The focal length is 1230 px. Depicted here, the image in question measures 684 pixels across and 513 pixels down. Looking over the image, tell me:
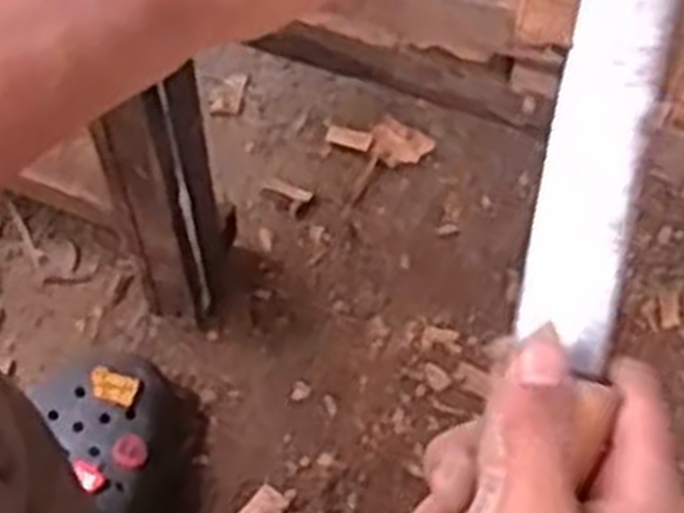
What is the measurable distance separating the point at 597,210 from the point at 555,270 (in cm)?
2.4

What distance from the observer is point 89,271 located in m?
0.90

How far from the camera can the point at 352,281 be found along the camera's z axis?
880 mm

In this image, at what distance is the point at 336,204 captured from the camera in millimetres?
898

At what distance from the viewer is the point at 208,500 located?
82.4 centimetres

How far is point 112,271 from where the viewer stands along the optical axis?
899 millimetres

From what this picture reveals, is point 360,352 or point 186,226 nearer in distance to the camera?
point 186,226

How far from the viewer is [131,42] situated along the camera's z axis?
38.1cm

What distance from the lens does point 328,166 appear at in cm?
91.0

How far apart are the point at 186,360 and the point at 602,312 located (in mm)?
509

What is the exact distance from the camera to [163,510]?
2.686 ft

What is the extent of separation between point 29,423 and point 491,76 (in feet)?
0.82

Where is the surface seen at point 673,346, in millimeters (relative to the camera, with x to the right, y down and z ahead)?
(231, 62, 861)

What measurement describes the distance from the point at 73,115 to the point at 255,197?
20.91 inches

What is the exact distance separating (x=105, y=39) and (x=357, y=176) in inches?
21.11

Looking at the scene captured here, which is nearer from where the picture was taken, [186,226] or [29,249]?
[186,226]

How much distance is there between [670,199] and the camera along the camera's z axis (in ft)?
2.94

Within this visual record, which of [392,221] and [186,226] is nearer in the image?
[186,226]

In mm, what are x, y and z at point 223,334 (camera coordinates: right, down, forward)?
(-83, 54, 867)

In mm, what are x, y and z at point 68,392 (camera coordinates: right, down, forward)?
(-175, 87, 795)

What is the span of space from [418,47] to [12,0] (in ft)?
0.55
